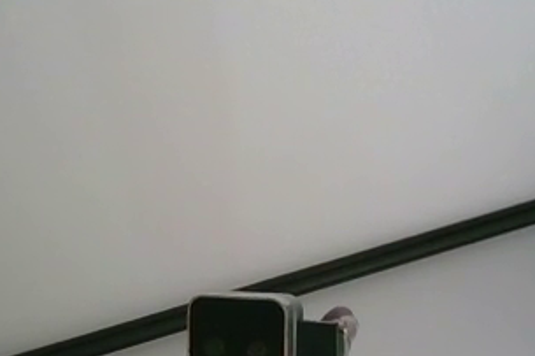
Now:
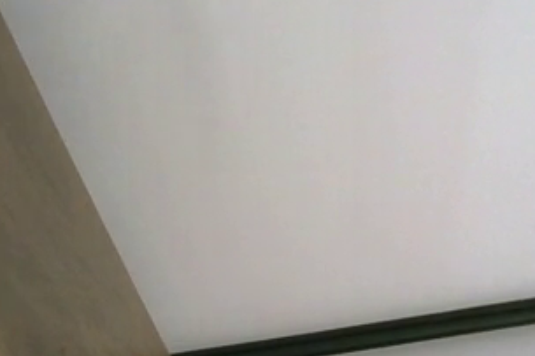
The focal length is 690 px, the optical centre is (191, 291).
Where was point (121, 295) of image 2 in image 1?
out of view
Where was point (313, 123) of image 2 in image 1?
[70, 126]
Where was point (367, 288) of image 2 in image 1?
[166, 275]
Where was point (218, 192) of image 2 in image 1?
out of view
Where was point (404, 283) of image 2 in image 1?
[200, 265]
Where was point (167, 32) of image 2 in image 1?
out of view
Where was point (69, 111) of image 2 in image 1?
out of view
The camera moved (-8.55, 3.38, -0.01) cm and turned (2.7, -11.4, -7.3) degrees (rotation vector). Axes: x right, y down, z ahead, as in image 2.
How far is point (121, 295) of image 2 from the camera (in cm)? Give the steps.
In image 1: out of view, so can't triangulate
Estimated depth ≈ 76.4 cm
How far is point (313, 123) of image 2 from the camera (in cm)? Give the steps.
In image 1: (70, 126)
Lens distortion: small
Without the rotation = (70, 126) rotated by (-2.7, 11.4, 7.3) degrees = (228, 157)
Shift in x = 228 − 313 = -85 px
Pixels from centre = 228 − 191 = 37 px
Depth = (focal length × move right − pixels from centre × move ahead) / shift = (690 × (-8.55) − 37 × (-0.01)) / (-85) = (-5899.5 − (-0.37)) / (-85) = -5899.13 / (-85) = 69.4 cm
